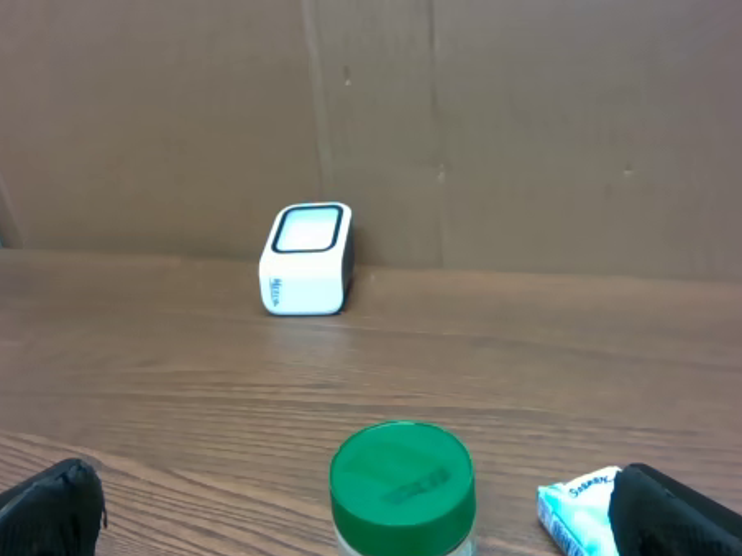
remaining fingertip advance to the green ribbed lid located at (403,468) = 0.113 m
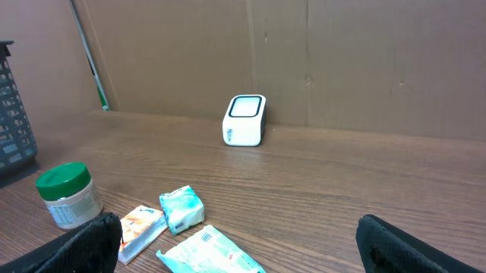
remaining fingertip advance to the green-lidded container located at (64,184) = 0.212 m
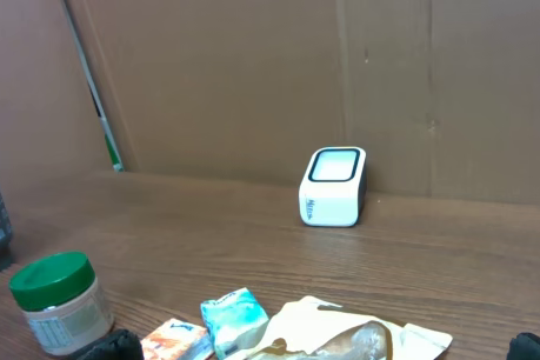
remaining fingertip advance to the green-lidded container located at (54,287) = 0.212 m
